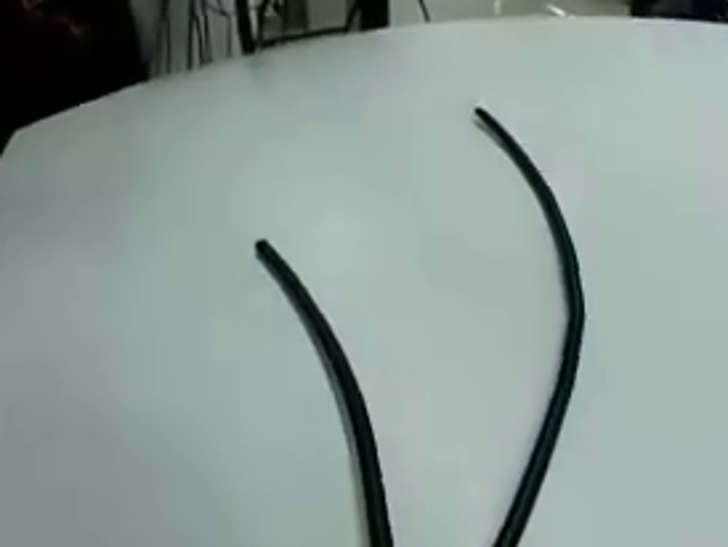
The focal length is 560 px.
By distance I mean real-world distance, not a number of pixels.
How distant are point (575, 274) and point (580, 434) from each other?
0.075 metres

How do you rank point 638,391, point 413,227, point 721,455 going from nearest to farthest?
1. point 721,455
2. point 638,391
3. point 413,227

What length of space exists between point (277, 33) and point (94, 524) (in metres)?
3.020

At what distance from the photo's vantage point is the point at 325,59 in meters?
0.443

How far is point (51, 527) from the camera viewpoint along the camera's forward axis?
15.5cm

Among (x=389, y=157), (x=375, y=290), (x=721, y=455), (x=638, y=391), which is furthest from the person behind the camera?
(x=389, y=157)

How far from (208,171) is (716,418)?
284 mm

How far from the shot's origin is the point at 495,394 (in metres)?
0.180

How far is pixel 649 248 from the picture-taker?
0.765 ft

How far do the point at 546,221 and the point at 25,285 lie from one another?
10.43 inches

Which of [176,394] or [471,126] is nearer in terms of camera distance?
[176,394]

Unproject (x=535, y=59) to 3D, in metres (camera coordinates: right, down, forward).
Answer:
(0.133, -0.180, 0.424)

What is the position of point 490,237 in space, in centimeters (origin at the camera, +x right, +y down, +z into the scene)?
(5.5, -1.7, 24.4)

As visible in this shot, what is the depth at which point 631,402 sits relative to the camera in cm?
17.1

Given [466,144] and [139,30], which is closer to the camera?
[466,144]

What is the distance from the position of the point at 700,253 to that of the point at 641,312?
5.8cm

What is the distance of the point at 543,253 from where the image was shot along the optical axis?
0.769ft

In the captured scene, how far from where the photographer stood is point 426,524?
148 millimetres

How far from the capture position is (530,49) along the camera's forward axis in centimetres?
44.5

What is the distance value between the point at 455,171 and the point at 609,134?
11.3 centimetres

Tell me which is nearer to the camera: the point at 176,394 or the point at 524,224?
the point at 176,394

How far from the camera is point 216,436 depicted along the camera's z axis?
178mm

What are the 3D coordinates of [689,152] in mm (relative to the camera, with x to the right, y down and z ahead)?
(197, -83, 302)
